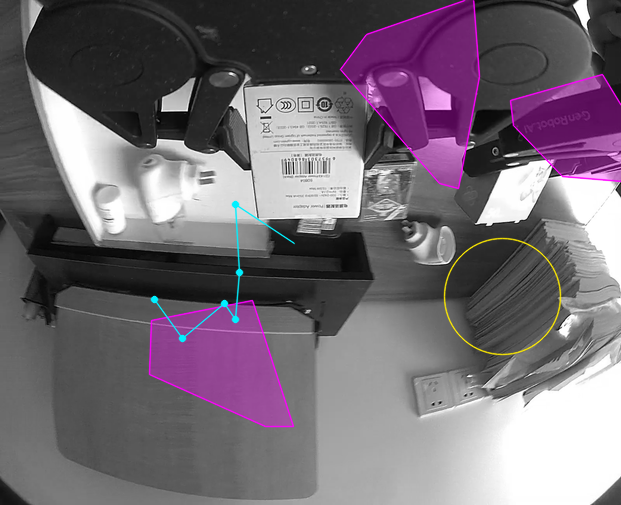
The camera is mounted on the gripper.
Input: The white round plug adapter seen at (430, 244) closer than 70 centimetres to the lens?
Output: yes
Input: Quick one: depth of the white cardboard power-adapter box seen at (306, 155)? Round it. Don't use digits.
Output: thirteen centimetres
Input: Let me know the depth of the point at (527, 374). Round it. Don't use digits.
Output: thirty-six centimetres
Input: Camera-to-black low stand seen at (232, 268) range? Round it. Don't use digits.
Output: thirty-two centimetres
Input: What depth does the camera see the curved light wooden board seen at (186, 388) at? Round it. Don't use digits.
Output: thirty centimetres
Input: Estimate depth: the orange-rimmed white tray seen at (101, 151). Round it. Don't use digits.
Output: twenty-five centimetres
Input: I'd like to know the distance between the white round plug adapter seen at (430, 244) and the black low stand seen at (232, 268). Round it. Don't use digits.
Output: twenty-five centimetres
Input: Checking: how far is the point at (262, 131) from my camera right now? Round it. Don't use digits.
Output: twelve centimetres
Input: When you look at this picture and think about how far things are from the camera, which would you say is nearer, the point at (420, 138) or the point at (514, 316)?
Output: the point at (420, 138)
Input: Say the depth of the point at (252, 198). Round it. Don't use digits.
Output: thirty-three centimetres
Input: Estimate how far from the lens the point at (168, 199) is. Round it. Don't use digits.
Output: twenty-six centimetres
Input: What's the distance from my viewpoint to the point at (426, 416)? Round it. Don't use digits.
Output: forty-three centimetres
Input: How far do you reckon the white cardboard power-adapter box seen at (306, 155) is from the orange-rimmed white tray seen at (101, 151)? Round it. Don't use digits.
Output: twenty-seven centimetres
